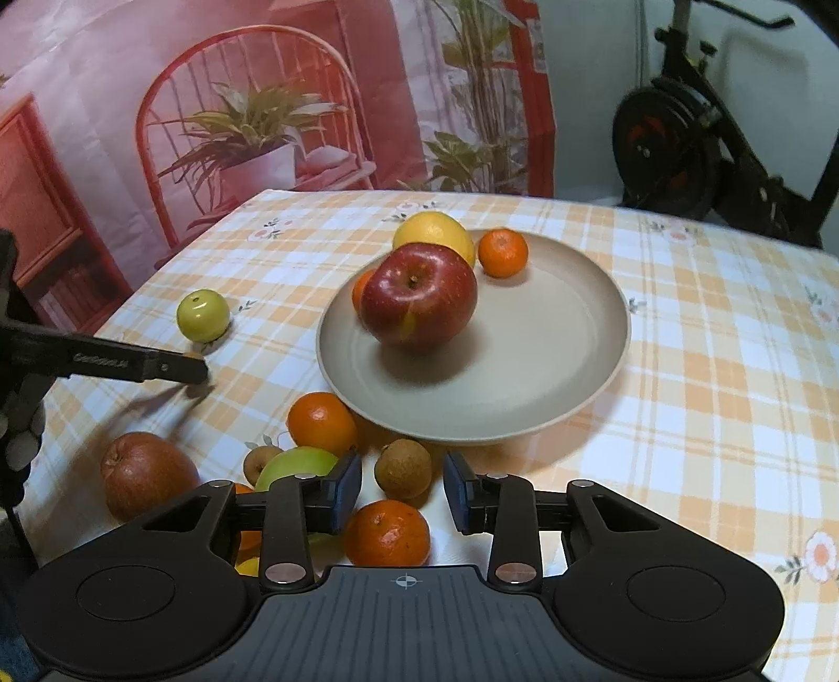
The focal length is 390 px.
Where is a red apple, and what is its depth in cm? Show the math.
Position in the image: (420, 297)
Edges: (380, 341), (459, 255)
Span in the image = sqrt((459 - 380)**2 + (341 - 255)**2) = 117 px
Real span ~ 6.6 cm
Depth = focal length * real span / span in the image = 390 * 6.6 / 117 = 22.0 cm
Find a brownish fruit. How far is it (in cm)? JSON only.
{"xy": [144, 470], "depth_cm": 16.6}
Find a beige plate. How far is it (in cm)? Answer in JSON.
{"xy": [543, 342], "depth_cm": 23.4}
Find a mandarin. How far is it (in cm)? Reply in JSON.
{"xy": [502, 249], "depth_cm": 26.8}
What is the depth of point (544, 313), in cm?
25.0
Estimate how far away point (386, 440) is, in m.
0.213
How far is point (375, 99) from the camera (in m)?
0.622
